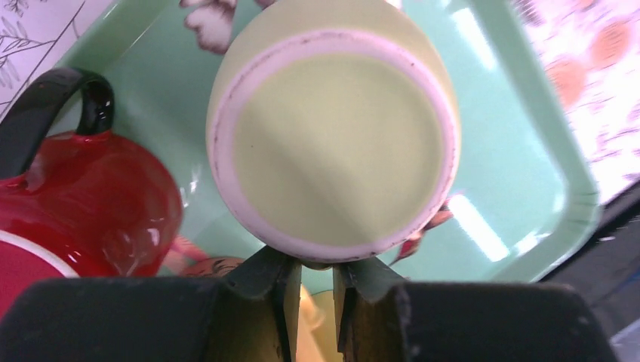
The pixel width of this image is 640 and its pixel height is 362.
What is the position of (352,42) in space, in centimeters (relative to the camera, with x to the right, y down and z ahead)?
(0.6, -2.9, 6.7)

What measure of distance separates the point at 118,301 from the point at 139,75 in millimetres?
165

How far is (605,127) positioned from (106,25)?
1.029 ft

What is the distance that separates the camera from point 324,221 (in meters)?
0.082

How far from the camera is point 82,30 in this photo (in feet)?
0.516

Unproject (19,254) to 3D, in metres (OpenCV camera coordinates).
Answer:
(-0.096, 0.022, 0.102)

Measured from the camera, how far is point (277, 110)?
0.239 feet

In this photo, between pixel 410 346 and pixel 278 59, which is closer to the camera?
pixel 410 346

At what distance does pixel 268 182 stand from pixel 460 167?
174 millimetres

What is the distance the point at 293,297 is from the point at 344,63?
68 millimetres

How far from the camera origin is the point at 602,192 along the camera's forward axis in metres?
0.252

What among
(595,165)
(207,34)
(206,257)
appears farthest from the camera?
(595,165)

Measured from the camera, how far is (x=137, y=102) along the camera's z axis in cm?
16.9

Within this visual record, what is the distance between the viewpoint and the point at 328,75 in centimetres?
6.9

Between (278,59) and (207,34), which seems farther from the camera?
(207,34)

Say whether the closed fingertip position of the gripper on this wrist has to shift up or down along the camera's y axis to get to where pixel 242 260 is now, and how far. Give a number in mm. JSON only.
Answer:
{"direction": "down", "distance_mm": 31}

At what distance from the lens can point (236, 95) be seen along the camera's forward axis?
71 millimetres

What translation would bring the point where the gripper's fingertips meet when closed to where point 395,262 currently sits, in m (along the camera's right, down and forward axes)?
(0.056, 0.038, 0.086)

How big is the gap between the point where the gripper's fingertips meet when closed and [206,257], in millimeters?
97

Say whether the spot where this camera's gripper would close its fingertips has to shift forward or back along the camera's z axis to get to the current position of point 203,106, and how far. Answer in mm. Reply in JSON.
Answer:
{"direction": "forward", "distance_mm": 26}

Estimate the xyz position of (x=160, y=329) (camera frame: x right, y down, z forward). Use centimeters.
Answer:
(-1.6, 1.4, 3.1)

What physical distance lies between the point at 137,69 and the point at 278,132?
131 millimetres

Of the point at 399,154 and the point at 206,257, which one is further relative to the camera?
the point at 206,257

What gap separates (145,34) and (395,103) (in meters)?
0.147

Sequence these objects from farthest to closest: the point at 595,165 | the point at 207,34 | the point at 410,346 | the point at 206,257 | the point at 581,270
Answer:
1. the point at 581,270
2. the point at 595,165
3. the point at 206,257
4. the point at 207,34
5. the point at 410,346

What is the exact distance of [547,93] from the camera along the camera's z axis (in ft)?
0.633

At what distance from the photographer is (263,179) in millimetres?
79
